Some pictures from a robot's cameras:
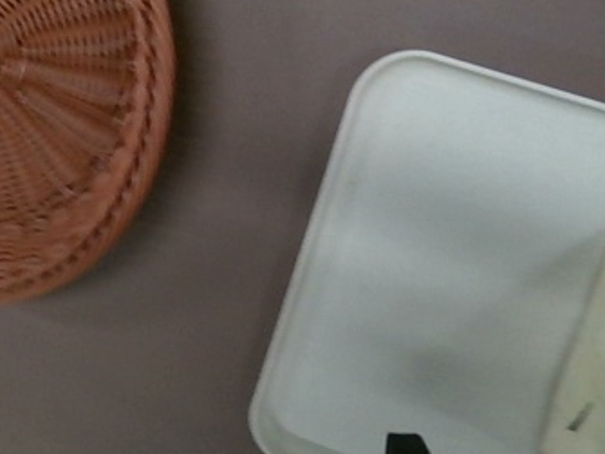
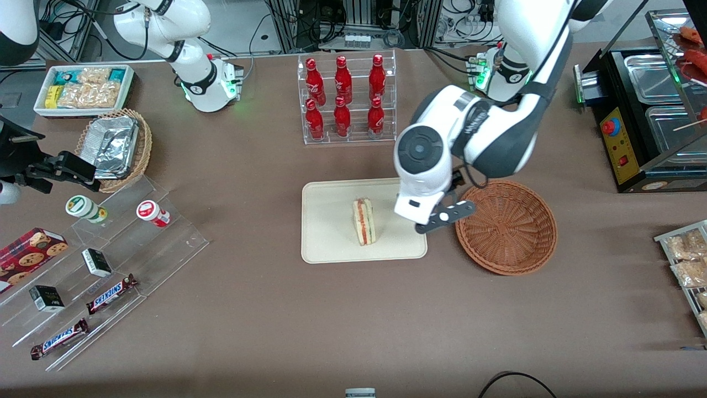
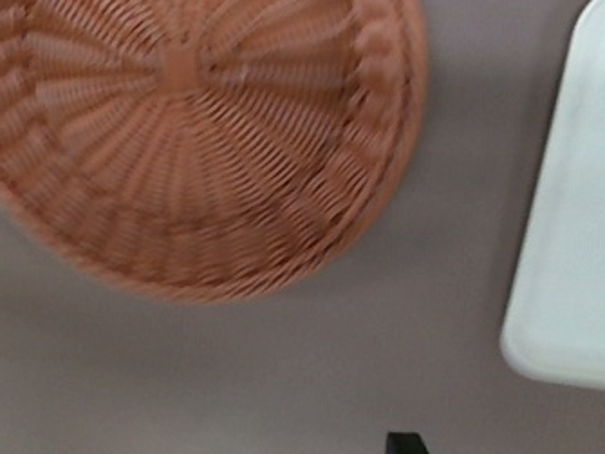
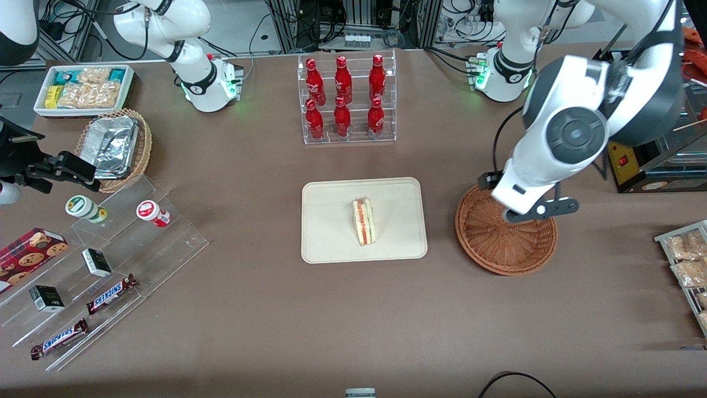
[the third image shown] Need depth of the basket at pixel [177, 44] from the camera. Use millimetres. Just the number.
432
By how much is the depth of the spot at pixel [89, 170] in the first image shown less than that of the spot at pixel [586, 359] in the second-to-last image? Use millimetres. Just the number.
97
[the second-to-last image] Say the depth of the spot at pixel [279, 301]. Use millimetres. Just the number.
516
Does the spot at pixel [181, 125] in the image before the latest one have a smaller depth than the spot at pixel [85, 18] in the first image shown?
no
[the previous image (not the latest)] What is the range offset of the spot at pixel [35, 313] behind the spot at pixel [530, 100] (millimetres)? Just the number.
102
